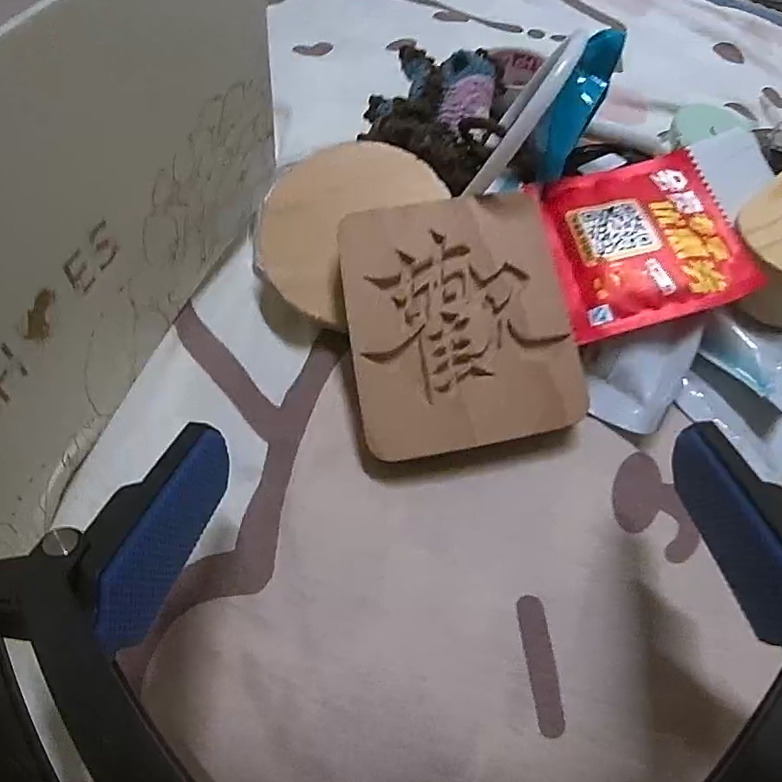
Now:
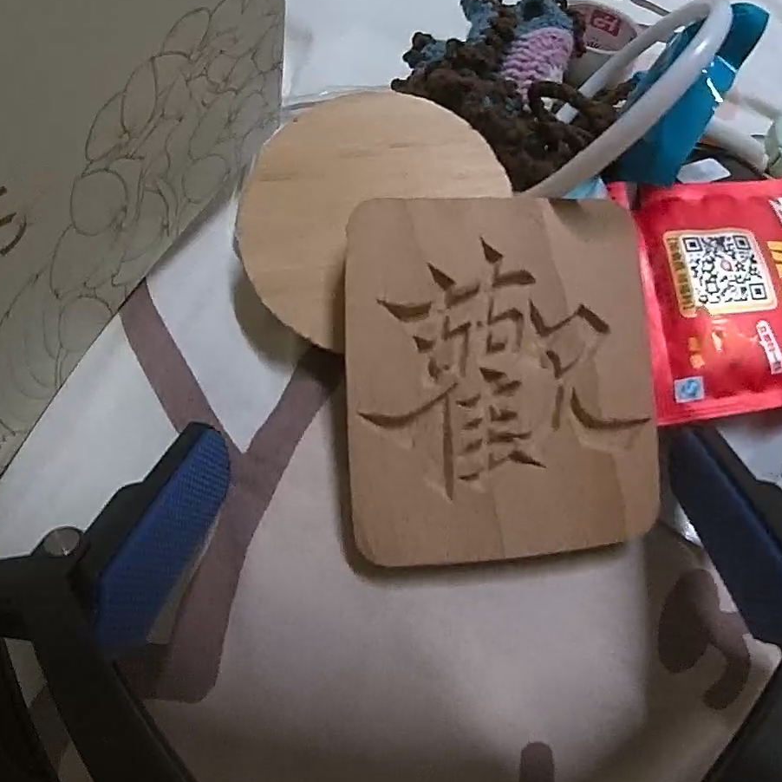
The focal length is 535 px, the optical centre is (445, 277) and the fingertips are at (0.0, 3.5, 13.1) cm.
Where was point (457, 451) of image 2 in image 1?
[432, 372]
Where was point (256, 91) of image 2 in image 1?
[257, 154]
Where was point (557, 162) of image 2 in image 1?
[477, 173]
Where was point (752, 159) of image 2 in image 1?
[647, 149]
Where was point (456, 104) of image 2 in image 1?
[405, 143]
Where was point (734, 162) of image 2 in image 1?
[632, 153]
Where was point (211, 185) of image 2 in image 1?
[232, 226]
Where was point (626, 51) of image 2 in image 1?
[530, 85]
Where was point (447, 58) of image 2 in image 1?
[395, 112]
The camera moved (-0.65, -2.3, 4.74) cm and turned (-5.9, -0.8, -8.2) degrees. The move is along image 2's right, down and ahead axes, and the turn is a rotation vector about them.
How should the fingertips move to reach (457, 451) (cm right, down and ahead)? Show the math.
Same point in image 1: (432, 372)
Lens distortion: small
With the camera's turn undone = (432, 372) rotated by (5.9, 0.8, 8.2) degrees = (430, 314)
Disparity in y = 314 − 451 = -137 px
Pixels from centre = 314 − 277 = 37 px
Depth = (focal length × move down − pixels from centre × move ahead) / disparity = (535 × (-2.3) − 37 × 4.74) / (-137) = (-1230.5 − 175.38) / (-137) = -1405.88 / (-137) = 10.3 cm
Right of the camera = (x − centre x) × depth / focal length = (457 − 445) × 10.3 / 535 = 0.2 cm
Down from the camera = (y − centre y) × depth / focal length = (451 − 277) × 10.3 / 535 = 3.3 cm
Offset = (right, down, depth) − fingertips = (0.2, 3.3, 10.3) − (0.0, 3.5, 13.1) = (0.2, -0.2, -2.8) cm
Between the fingers? maybe
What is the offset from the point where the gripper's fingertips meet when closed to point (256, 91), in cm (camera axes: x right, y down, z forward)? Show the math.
Same point in image 1: (257, 154)
Lens distortion: too large to triangulate
Depth by eye ≈ 13.7 cm
Right of the camera ≈ -5.3 cm
Down from the camera ≈ -5.2 cm
Offset = (right, down, depth) − fingertips = (-5.3, -5.2, 13.7) − (0.0, 3.5, 13.1) = (-5.3, -8.7, 0.6) cm
Between the fingers? no
